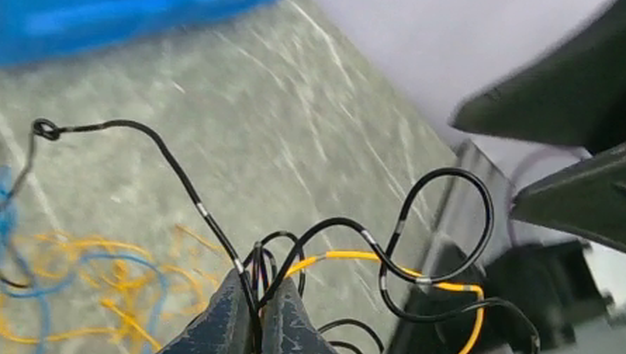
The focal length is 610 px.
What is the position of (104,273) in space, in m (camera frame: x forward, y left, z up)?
(0.390, 0.137, -0.063)

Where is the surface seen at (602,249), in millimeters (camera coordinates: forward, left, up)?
(480, -227, -57)

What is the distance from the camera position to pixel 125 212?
0.422m

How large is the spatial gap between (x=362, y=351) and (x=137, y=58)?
30.6cm

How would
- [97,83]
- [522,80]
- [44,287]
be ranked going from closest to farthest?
1. [522,80]
2. [44,287]
3. [97,83]

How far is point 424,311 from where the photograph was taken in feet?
1.844

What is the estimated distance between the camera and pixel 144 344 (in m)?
0.383

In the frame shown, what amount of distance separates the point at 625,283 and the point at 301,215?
10.32 inches

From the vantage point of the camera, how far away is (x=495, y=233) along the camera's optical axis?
721 mm

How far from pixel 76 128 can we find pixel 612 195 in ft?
1.139

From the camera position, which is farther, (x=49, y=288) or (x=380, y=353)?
(x=380, y=353)

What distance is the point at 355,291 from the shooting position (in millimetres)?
531

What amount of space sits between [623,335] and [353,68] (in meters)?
0.512

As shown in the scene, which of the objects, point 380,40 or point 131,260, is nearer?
point 131,260

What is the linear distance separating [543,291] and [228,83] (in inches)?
12.57

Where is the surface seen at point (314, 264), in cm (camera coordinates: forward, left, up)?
(51.2, -0.1, -7.5)

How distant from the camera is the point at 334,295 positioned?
51.2cm

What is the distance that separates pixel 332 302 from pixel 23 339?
0.250 metres

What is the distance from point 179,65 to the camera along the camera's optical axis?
1.723 feet

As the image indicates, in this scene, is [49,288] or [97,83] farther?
[97,83]

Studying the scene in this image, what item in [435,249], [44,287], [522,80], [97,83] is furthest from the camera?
[435,249]

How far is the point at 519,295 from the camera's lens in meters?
0.477

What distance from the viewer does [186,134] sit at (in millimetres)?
493
